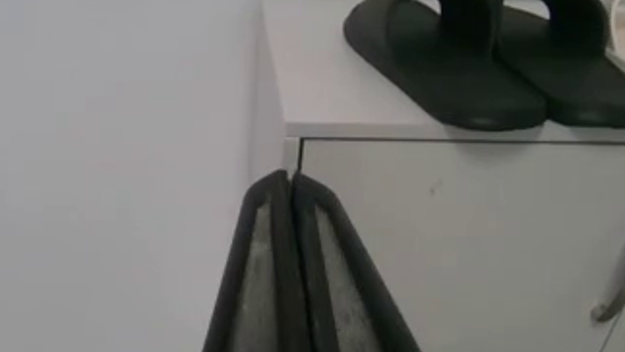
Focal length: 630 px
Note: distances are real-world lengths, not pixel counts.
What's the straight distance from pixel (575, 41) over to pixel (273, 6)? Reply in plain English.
Pixel (575, 41) and pixel (273, 6) sit about 0.233 m from each other.
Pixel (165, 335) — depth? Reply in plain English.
From the viewpoint of this photo, pixel (165, 335) is 0.750 m away.
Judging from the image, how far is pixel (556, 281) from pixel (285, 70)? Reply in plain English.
Taking depth into account, pixel (556, 281) and pixel (285, 70) are 0.224 m apart.
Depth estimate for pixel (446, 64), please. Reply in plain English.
The camera sees pixel (446, 64) at a depth of 0.392 m.
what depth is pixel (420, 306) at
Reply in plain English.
Pixel (420, 306) has a depth from the camera of 0.417 m.
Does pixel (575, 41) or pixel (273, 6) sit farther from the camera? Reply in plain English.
Between pixel (575, 41) and pixel (273, 6), the more distant from the lens is pixel (273, 6).
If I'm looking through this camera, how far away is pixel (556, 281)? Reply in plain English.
The camera is separated from pixel (556, 281) by 0.426 m.
